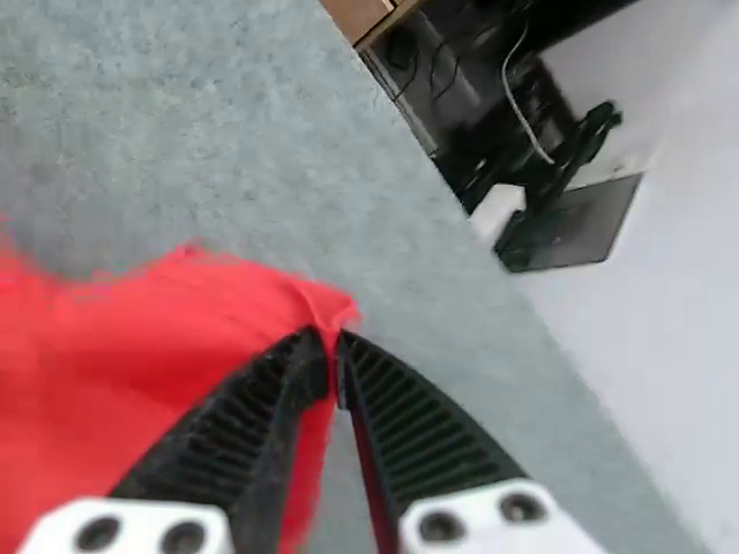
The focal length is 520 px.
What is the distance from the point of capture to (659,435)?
0.588 meters

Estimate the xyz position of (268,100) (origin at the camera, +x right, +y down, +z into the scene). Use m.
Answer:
(-0.048, -0.086, 0.263)

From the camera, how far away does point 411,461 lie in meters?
0.093

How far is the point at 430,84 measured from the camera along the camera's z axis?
115.5 cm

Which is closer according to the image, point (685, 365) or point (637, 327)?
point (685, 365)

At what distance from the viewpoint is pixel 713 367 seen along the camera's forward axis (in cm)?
61.3

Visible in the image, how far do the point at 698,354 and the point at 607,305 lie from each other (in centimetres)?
17.3

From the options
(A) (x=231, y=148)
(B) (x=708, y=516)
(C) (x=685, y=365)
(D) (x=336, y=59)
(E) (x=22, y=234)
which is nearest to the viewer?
(E) (x=22, y=234)

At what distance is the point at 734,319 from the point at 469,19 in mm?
871

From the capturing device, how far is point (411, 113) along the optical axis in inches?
43.99

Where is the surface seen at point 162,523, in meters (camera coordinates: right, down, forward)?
(-0.028, 0.035, 0.073)

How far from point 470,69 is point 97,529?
1252 millimetres

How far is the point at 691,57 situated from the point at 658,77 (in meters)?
0.067

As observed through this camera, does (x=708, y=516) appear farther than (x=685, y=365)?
No

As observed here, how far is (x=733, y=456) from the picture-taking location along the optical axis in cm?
52.5

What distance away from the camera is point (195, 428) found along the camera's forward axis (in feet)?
0.325

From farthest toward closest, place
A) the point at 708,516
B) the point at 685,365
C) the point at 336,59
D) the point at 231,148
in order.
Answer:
the point at 685,365, the point at 708,516, the point at 336,59, the point at 231,148

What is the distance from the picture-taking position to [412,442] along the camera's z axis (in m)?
0.098

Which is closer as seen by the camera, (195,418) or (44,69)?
(195,418)

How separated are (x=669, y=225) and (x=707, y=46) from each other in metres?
0.463

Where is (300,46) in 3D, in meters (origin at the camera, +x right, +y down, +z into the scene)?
(-0.033, -0.118, 0.277)

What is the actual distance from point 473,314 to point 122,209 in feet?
0.672

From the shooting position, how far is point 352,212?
283 millimetres
